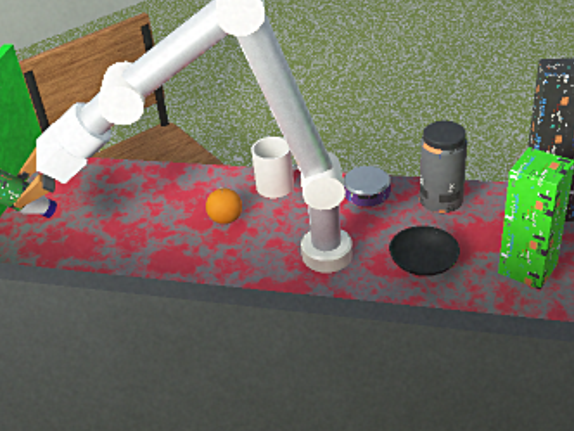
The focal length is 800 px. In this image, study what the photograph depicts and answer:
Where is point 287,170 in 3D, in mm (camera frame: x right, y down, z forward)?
(1, -83, 1473)

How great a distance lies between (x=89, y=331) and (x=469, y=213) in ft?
2.820

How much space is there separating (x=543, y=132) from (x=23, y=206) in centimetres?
82.7

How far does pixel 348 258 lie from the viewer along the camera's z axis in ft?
4.382

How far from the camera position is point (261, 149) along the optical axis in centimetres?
150.2

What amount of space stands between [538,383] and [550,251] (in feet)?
2.077

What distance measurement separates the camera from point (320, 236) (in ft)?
4.284

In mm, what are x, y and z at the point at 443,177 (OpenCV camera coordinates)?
(263, -65, 1369)

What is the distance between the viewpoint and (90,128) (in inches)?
45.10

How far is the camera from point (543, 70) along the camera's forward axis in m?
1.226

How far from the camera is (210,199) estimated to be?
1.422 m

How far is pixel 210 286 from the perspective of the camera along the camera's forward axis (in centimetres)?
68.3

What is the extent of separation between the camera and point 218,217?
1.417 m

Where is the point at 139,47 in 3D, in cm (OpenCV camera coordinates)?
(-44.8, -50.8, 237.3)

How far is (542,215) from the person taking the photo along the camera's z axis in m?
1.187

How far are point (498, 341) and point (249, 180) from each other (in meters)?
0.958
